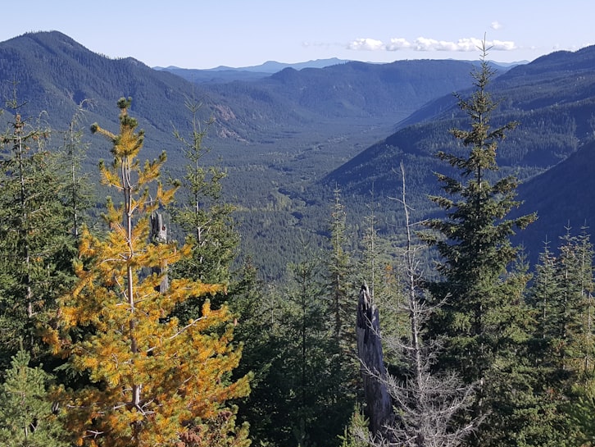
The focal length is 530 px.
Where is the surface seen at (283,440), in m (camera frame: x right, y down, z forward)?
(-0.52, 7.75, 19.36)

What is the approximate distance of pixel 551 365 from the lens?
23605 millimetres

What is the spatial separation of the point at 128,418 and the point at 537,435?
13120 mm

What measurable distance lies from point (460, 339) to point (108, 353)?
11018 mm

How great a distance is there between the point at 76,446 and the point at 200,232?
9.99 metres

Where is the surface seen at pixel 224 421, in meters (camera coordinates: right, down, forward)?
(-1.74, 4.67, 12.74)

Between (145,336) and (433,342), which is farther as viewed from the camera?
(433,342)

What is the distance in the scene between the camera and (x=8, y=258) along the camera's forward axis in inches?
622

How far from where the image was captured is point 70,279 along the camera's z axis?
16.0m

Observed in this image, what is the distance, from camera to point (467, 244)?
17514 mm

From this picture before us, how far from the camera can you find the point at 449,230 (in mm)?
17780

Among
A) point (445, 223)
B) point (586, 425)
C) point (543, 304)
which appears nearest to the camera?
point (586, 425)

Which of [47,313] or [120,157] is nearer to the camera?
[120,157]

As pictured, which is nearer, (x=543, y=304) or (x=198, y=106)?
(x=198, y=106)

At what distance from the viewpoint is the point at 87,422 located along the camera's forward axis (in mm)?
10246

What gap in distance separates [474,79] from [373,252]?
1359 centimetres

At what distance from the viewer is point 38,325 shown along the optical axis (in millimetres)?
13927

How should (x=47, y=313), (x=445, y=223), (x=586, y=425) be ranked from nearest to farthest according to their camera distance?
(x=586, y=425), (x=47, y=313), (x=445, y=223)

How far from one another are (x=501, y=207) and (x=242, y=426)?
1047 cm

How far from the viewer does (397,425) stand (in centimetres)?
1738

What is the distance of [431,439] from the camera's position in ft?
47.9

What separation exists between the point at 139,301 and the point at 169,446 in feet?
9.12

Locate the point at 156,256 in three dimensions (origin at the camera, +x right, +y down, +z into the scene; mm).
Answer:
(-2772, 641, 10440)
